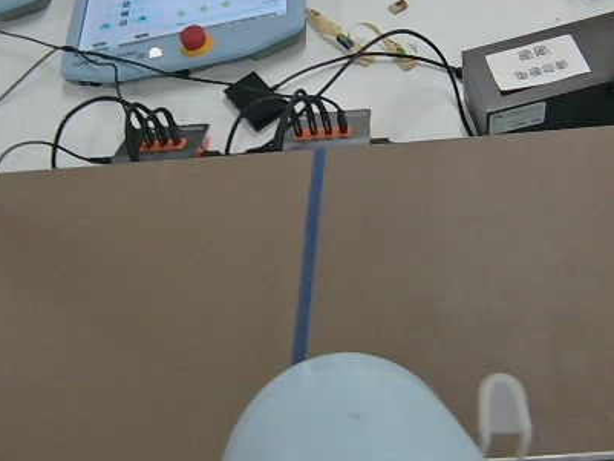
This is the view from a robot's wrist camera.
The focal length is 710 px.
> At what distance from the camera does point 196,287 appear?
54.8 cm.
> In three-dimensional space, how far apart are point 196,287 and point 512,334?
23.4 cm.
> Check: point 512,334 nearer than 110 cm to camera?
Yes.
